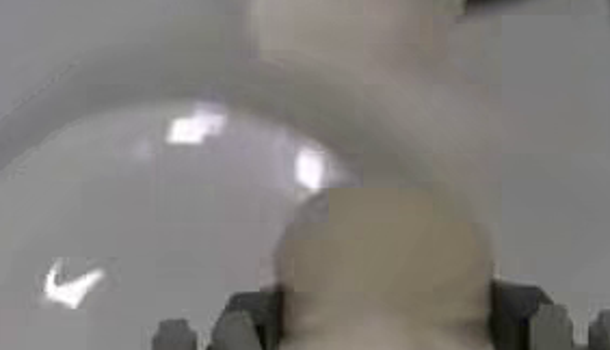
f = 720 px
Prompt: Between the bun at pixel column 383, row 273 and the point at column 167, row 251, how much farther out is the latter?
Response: 24.6 centimetres.

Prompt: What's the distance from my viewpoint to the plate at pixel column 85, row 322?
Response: 45.8 centimetres.

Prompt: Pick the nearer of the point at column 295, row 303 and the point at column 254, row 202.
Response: The point at column 295, row 303.

